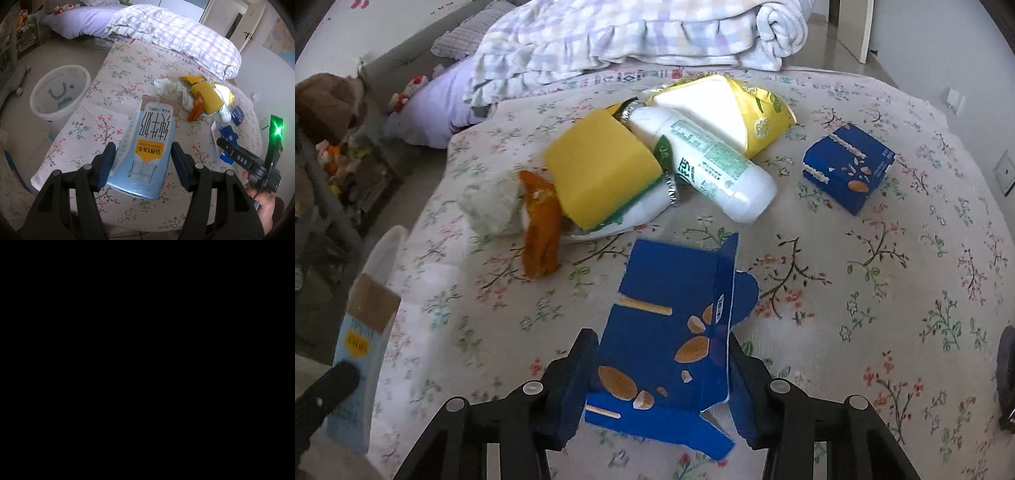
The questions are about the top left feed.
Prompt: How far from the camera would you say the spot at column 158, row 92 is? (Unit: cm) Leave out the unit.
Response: 26.4

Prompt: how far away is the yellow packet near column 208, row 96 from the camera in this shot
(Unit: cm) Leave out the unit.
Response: 24.8

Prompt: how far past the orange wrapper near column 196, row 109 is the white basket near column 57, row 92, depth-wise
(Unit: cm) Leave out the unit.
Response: 6.4

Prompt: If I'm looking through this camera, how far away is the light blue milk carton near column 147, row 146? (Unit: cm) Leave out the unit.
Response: 10.7

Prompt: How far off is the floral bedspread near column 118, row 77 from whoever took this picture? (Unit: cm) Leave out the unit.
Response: 26.9

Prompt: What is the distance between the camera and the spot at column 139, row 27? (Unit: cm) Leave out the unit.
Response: 40.2

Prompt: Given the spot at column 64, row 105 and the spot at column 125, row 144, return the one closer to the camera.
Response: spot at column 125, row 144

